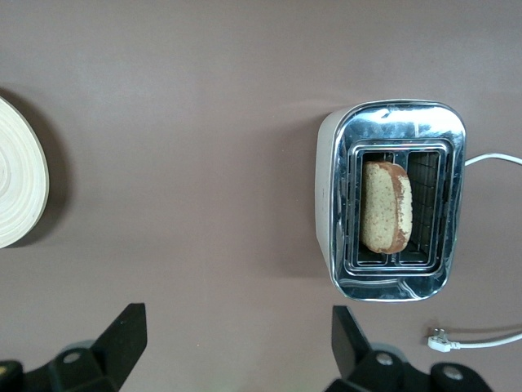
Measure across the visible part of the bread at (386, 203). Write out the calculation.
Physical span ≈ 10.0 cm
Opposite edges: (384, 252), (388, 162)
Apparent span = sqrt((388 - 384)^2 + (252 - 162)^2) = 90 px
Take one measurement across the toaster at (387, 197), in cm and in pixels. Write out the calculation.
Physical span ≈ 24.2 cm
Opposite edges: (383, 301), (392, 100)
Apparent span = sqrt((392 - 383)^2 + (301 - 100)^2) = 201 px
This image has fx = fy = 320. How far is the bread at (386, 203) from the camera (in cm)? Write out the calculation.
Depth = focal length * physical span / apparent span = 320 * 10.0 / 90 = 35.6 cm
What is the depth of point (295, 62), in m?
0.51
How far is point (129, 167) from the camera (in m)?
0.56
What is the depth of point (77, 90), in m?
0.53
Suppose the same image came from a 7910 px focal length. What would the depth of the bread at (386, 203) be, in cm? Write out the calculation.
Depth = focal length * physical span / apparent span = 7910 * 10.0 / 90 = 878.9 cm
